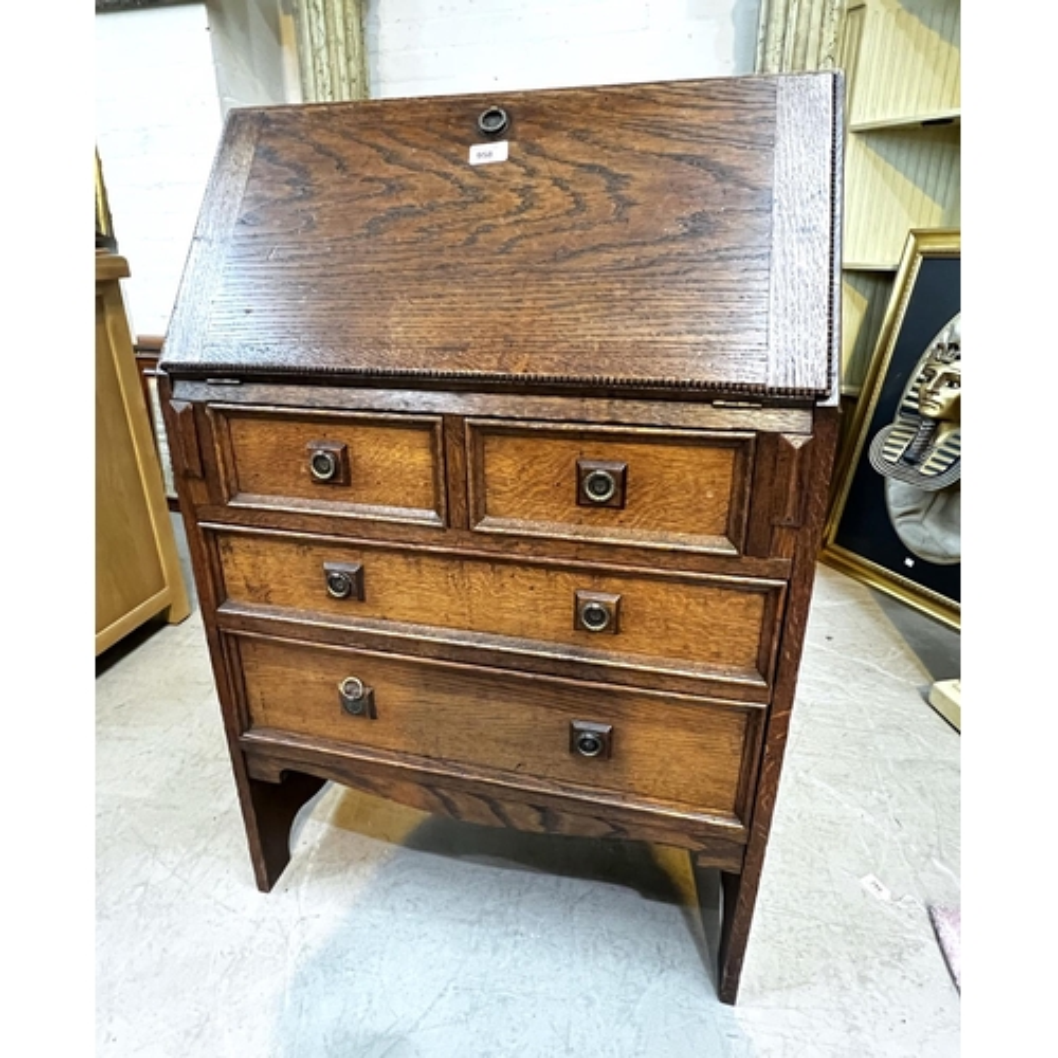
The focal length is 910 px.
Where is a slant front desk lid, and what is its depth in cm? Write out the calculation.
Pixel: (530, 238)
Edges: (187, 263), (834, 225)
Apparent size = √((834 - 187)² + (263 - 225)²) = 648 px
Physical size ≈ 74.0 cm
Distance from the camera = focal length × physical size / apparent size = 910 × 74.0 / 648 = 103.9 cm
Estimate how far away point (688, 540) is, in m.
1.009
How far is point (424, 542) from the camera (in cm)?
109.3
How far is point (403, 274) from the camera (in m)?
1.066
